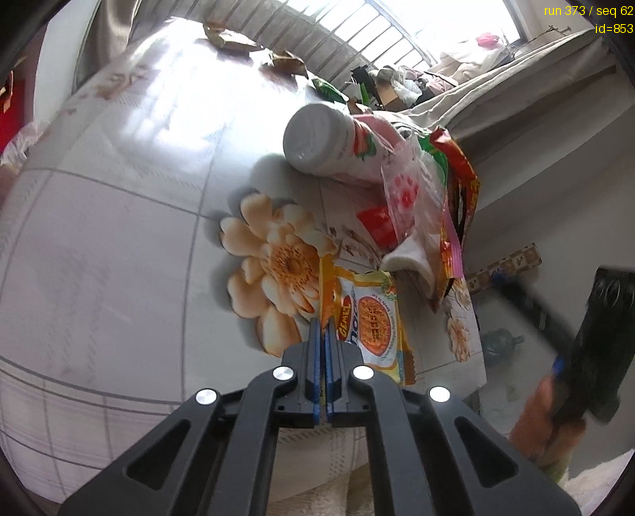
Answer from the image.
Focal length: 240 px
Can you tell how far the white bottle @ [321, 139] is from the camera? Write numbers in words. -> seventeen centimetres
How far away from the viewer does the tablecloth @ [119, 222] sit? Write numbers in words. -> nine centimetres
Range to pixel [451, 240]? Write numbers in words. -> eighteen centimetres
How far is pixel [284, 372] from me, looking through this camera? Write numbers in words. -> eight centimetres
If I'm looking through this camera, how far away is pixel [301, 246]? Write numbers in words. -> seventeen centimetres
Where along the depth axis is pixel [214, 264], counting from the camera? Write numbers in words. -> twelve centimetres
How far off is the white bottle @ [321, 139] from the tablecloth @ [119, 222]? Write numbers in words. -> fifteen centimetres
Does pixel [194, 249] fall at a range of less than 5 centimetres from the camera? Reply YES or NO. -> NO
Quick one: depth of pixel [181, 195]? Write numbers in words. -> twelve centimetres
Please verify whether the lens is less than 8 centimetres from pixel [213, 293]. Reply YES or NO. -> NO
